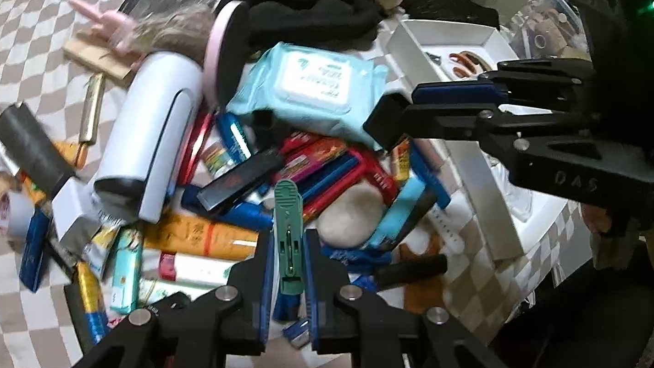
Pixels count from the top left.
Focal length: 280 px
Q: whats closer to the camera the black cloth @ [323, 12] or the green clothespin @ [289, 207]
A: green clothespin
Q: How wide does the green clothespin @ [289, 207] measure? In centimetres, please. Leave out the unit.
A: 1.2
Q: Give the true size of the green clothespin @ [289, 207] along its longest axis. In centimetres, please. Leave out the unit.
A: 4.9
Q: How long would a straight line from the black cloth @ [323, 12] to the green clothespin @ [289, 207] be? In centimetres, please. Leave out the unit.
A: 26.4
